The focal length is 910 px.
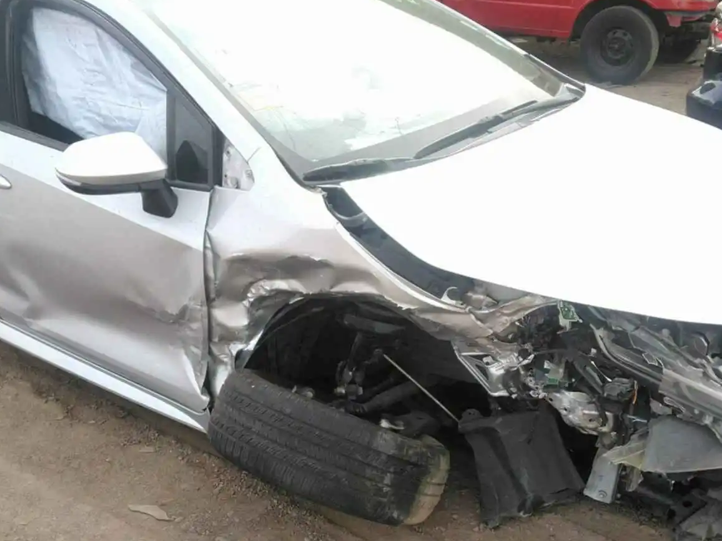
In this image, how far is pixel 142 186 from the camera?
8.82 feet

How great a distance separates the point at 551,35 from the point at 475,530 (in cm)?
747

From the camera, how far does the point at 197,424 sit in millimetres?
2984

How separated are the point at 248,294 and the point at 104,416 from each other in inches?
47.6

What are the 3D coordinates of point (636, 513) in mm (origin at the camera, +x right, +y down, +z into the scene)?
(879, 778, 2894)

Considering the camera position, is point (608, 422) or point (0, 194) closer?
point (608, 422)

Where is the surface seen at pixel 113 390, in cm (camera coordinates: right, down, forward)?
(-88, 43, 319)

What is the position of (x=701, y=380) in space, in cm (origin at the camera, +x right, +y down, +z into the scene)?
(84, 27, 227)

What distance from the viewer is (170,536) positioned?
2879 mm

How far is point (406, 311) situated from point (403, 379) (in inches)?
22.7

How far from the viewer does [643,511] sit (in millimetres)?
2881

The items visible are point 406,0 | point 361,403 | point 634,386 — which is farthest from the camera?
point 406,0

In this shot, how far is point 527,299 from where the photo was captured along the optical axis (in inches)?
92.6

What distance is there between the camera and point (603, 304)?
2293 millimetres

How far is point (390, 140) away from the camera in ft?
9.45

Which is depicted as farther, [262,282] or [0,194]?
[0,194]

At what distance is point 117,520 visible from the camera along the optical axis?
296 centimetres

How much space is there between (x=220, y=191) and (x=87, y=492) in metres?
1.20

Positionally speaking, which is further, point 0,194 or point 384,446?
point 0,194

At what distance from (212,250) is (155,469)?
3.21ft

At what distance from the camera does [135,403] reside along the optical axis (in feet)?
10.8

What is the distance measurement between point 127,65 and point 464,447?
1715 millimetres

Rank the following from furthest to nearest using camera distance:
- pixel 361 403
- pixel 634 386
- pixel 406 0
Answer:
1. pixel 406 0
2. pixel 361 403
3. pixel 634 386
